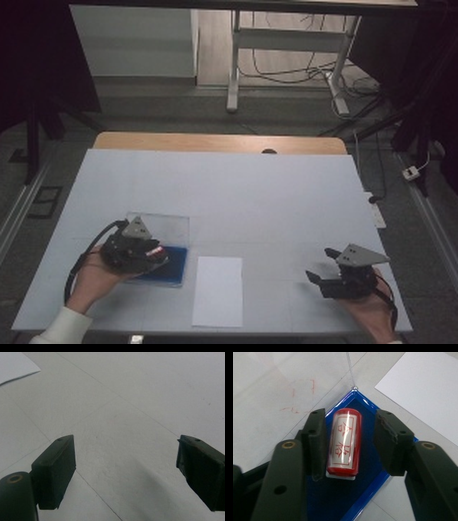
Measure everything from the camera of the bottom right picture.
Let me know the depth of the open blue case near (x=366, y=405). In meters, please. 0.157m.
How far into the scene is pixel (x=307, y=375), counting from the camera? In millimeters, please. 182mm.
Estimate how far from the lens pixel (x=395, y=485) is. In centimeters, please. 15.0cm.
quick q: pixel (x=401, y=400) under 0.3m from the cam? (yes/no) Yes.
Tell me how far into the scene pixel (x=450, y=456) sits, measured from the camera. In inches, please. 6.4in.
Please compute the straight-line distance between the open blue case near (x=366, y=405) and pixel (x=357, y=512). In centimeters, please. 10.0cm.
